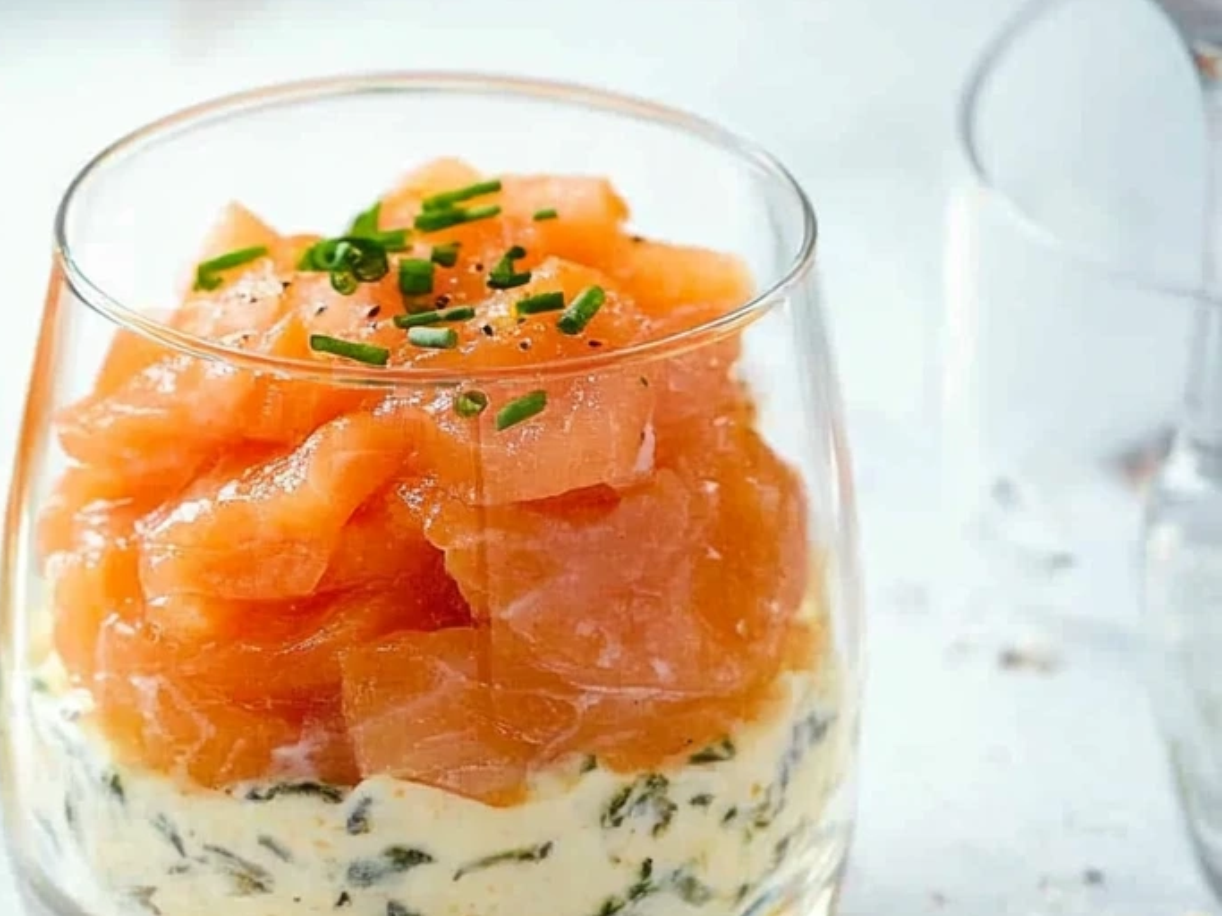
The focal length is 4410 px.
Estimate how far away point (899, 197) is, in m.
0.539
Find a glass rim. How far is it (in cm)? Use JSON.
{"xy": [432, 86], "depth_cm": 39.1}
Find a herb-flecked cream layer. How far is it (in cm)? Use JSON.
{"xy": [449, 870], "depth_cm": 35.2}
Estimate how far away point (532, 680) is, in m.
0.345
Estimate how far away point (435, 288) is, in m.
0.363
